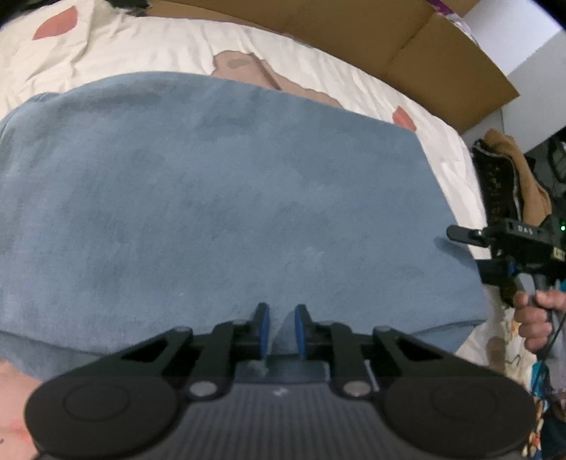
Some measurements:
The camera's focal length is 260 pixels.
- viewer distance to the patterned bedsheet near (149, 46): 24.1cm
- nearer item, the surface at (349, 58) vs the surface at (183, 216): the surface at (183, 216)
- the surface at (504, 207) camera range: 30.0cm
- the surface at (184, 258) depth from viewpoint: 14.5cm
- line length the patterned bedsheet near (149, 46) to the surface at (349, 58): 34.9cm
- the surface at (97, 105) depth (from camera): 13.4cm
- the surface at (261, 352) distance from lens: 8.9cm
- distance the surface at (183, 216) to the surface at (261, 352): 10.0cm
